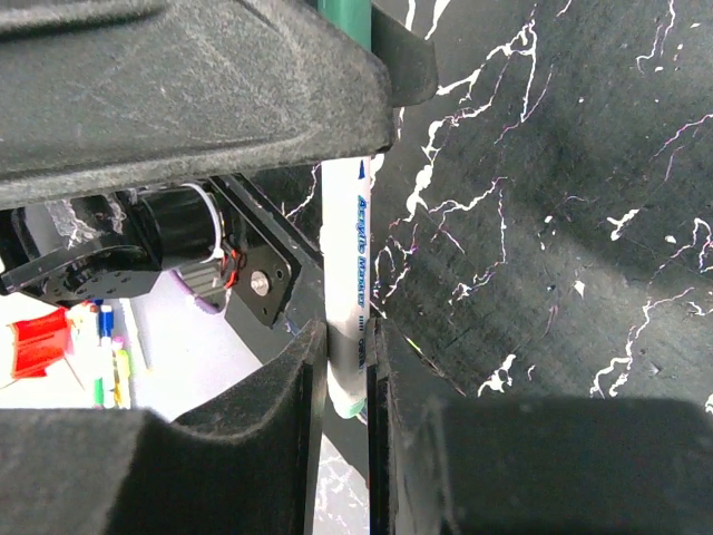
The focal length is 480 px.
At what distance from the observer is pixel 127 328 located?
1.955 ft

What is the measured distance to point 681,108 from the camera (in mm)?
176

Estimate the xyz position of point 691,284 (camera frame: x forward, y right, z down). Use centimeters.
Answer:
(18.7, 13.5, 0.7)

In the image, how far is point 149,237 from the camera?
34.2cm

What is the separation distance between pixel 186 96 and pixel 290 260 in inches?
11.07

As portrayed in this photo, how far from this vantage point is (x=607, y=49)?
188 millimetres

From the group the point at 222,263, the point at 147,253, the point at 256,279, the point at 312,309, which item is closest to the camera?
the point at 147,253

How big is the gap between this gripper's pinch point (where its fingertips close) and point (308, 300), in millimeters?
207

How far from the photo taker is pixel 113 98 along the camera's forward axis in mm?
72

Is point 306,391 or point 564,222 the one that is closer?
point 306,391

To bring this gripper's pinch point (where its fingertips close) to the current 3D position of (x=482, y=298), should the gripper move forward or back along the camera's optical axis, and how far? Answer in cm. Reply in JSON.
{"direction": "forward", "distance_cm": 10.4}

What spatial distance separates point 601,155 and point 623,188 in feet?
0.055

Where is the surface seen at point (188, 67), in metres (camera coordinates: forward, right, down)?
(0.068, -0.023, -0.028)

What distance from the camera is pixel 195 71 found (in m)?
0.069

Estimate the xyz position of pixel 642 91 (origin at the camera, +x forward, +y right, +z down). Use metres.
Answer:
(0.183, 0.111, -0.068)

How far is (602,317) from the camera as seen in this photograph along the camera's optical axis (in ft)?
0.703

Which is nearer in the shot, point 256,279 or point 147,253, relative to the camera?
point 147,253

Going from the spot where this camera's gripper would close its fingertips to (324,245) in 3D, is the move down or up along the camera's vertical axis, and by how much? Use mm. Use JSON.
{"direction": "up", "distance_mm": 24}

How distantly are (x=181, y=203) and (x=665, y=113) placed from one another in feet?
1.004

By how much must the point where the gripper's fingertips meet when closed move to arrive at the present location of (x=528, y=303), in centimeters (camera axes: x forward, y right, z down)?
(8.7, 8.8, -0.1)

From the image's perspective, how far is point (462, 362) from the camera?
0.894ft

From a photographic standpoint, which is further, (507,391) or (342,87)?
(507,391)

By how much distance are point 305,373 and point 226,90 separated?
5.6 cm

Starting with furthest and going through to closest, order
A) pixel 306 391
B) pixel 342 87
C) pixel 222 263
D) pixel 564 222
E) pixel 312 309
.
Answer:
pixel 222 263
pixel 312 309
pixel 564 222
pixel 306 391
pixel 342 87

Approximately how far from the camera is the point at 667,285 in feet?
0.633

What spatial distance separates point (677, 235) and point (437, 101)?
12.6cm
